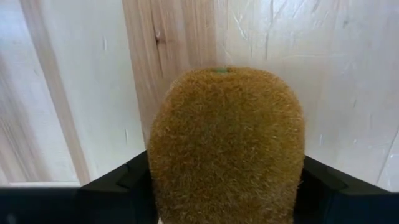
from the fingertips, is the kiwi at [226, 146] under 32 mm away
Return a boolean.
False
